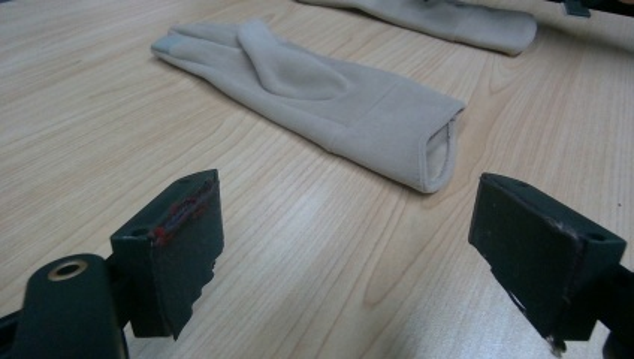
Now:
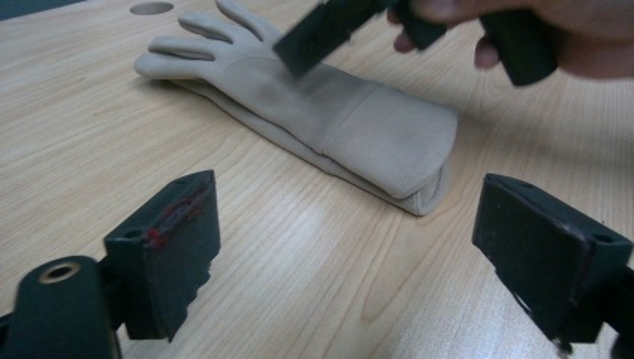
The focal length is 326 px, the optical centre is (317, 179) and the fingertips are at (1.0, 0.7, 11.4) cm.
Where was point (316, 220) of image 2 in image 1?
[317, 203]
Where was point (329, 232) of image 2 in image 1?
[331, 215]
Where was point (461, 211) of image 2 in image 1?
[468, 194]
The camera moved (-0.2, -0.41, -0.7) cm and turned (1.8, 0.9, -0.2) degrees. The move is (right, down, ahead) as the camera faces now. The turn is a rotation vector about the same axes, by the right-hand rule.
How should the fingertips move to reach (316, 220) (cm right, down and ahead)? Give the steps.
Match in image 1: (317, 203)
Lens distortion: small
Without the rotation = (317, 203) rotated by (-1.8, -0.9, 0.2) degrees = (312, 213)
Shift in y = 213 - 220 = -7 px, too small to triangulate
Estimated depth ≈ 16.7 cm
Right of the camera = (x - centre x) * depth / focal length = (316 - 317) * 16.7 / 326 = -0.1 cm
Down from the camera = (y - centre y) * depth / focal length = (220 - 179) * 16.7 / 326 = 2.1 cm
From the fingertips = (right, down, depth) - fingertips = (-0.1, 2.1, 16.7) - (1.0, 0.7, 11.4) = (-1.1, 1.4, 5.3) cm
Between the fingers? no
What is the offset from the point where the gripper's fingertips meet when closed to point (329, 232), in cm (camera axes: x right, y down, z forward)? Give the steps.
Match in image 1: (331, 215)
Lens distortion: small
Without the rotation = (331, 215) rotated by (-1.8, -0.9, 0.2) degrees = (326, 225)
Shift in y = 225 - 232 = -7 px, too small to triangulate
Estimated depth ≈ 16.2 cm
Right of the camera = (x - centre x) * depth / focal length = (329 - 317) * 16.2 / 326 = 0.6 cm
Down from the camera = (y - centre y) * depth / focal length = (232 - 179) * 16.2 / 326 = 2.6 cm
From the fingertips = (right, down, depth) - fingertips = (0.6, 2.6, 16.2) - (1.0, 0.7, 11.4) = (-0.4, 1.9, 4.8) cm
Between the fingers? no
